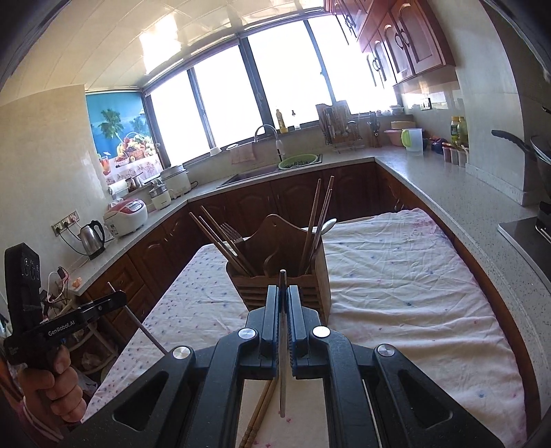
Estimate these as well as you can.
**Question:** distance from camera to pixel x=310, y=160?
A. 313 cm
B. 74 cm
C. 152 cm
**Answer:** C

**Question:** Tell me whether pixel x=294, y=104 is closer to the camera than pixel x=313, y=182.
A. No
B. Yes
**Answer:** A

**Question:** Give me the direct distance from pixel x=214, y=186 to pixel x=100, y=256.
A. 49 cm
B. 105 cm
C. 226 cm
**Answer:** B

